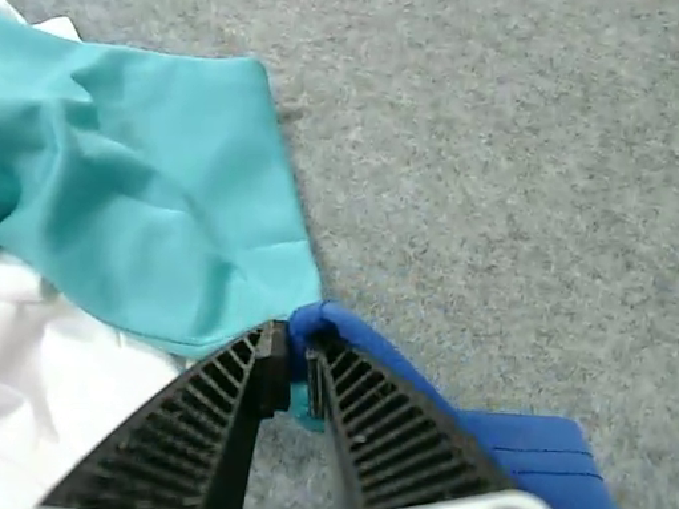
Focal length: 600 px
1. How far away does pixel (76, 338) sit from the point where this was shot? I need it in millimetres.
178
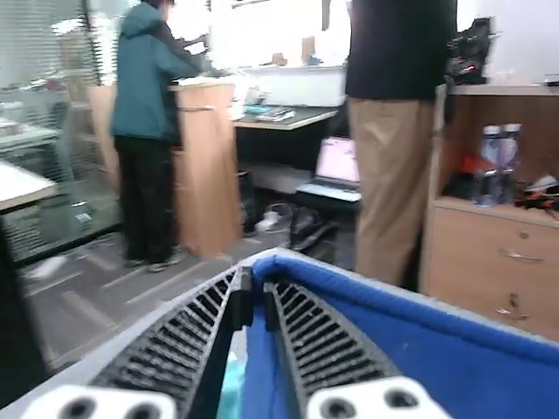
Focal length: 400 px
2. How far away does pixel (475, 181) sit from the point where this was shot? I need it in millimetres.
1203
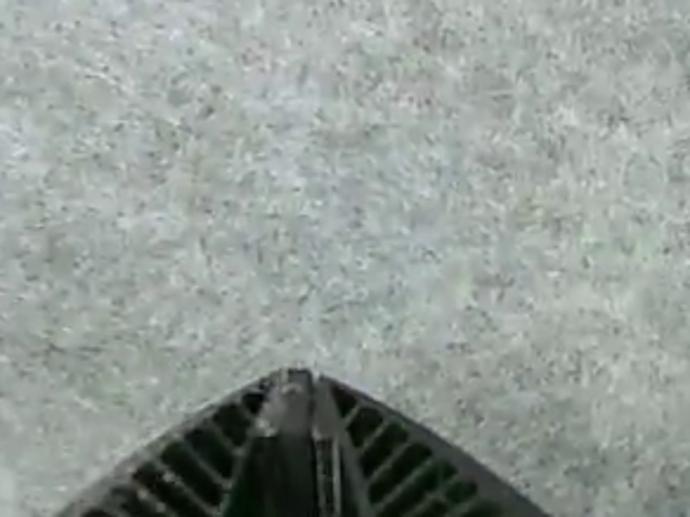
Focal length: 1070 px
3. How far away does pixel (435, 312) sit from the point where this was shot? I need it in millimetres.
169
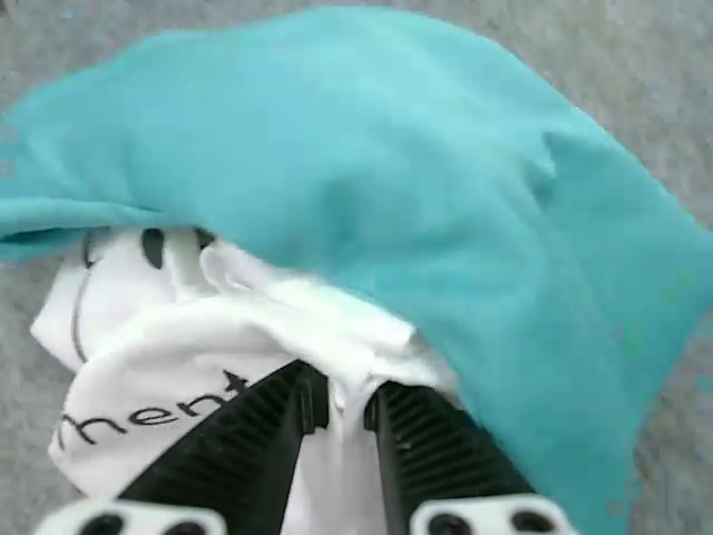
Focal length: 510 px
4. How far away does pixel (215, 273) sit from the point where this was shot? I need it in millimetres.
140
